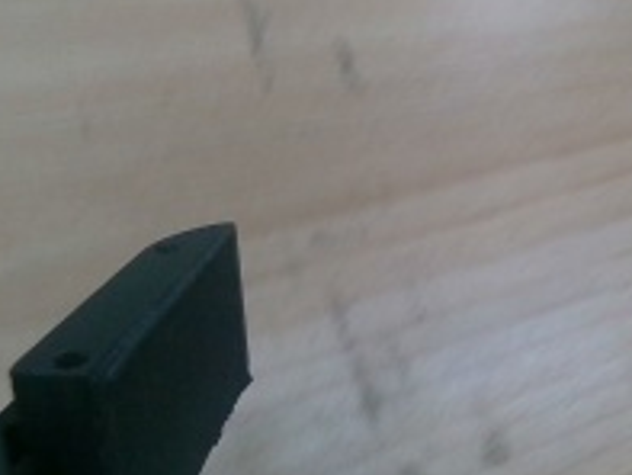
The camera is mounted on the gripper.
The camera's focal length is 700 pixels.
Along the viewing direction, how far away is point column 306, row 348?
142 mm

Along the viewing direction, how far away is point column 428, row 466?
131 mm

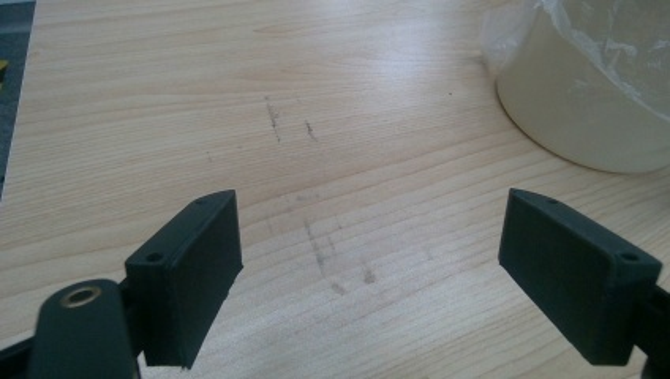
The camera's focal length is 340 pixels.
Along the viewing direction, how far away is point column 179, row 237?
72 mm

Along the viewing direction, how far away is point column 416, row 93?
248 mm

